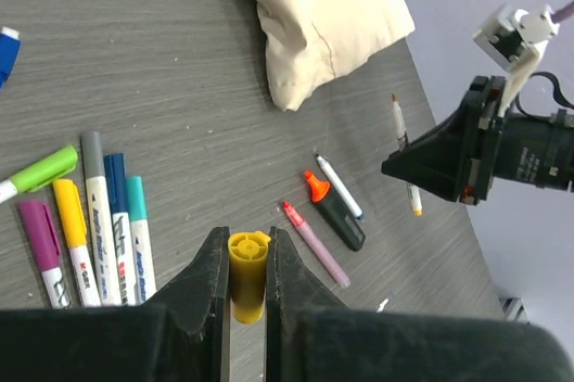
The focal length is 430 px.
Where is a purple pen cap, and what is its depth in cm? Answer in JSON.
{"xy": [35, 212], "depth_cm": 23.9}
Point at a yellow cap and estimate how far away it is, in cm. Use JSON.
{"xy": [66, 190], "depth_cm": 25.3}
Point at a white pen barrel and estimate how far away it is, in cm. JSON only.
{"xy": [85, 277], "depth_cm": 24.9}
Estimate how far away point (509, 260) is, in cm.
67.0
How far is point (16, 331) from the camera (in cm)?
3.4
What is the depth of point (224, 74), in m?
0.373
